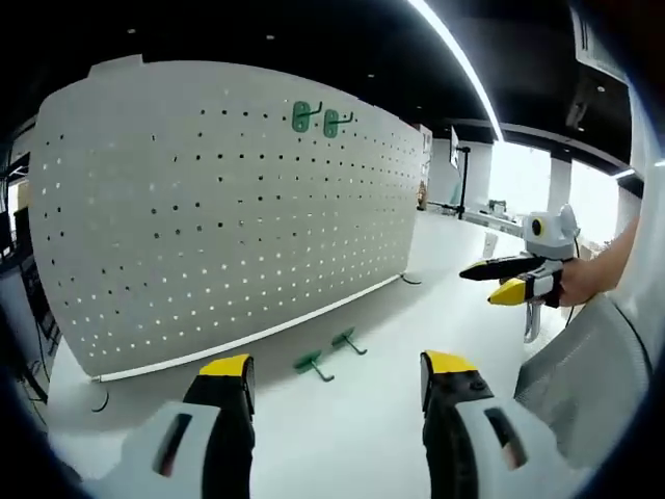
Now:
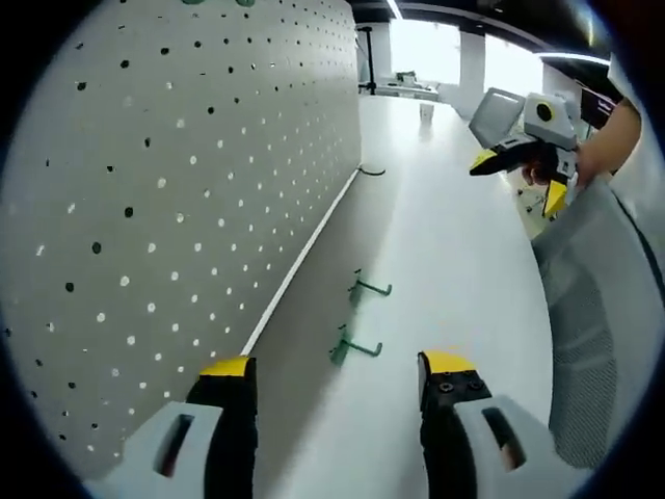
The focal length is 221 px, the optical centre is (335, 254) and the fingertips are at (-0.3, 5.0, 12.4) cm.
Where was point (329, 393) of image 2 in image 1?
[280, 387]
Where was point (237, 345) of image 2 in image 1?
[230, 333]
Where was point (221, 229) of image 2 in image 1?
[257, 262]
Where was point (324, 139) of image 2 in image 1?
[369, 240]
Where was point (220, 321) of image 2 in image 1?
[229, 311]
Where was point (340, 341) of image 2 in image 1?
[308, 361]
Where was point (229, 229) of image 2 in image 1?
[262, 265]
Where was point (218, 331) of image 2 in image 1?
[224, 315]
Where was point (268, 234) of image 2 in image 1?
[288, 284]
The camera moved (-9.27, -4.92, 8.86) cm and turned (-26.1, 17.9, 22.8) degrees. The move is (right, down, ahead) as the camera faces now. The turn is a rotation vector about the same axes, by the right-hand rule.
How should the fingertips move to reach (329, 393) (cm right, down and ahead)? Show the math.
Match in image 1: (280, 387)
Lens distortion: noticeable, but triangulation still works here
With the camera's turn undone = (280, 387) rotated by (26.1, -17.9, -22.8) degrees = (251, 303)
Shift in y = 303 - 393 = -90 px
Pixels from centre = 303 - 254 = 49 px
Depth = (focal length * move down - pixels from centre * move ahead) / shift = (221 * (-4.92) - 49 * 8.86) / (-90) = (-1087.32 - 434.14) / (-90) = -1521.46 / (-90) = 16.9 cm
Right of the camera: about -0.5 cm
Down from the camera: about 12.5 cm
From the fingertips = (right, down, depth) - fingertips = (-0.5, 12.5, 16.9) - (-0.3, 5.0, 12.4) = (-0.2, 7.5, 4.5) cm
If I closed now, would that point be between the fingertips? no
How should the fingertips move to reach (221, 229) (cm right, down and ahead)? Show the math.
Match in image 1: (257, 262)
Lens distortion: too large to triangulate
Depth: about 14.5 cm
Right of the camera: about -8.3 cm
Down from the camera: about -1.8 cm
From the fingertips = (right, down, depth) - fingertips = (-8.3, -1.8, 14.5) - (-0.3, 5.0, 12.4) = (-8.0, -6.8, 2.1) cm
If I closed now, would that point be between the fingertips? no
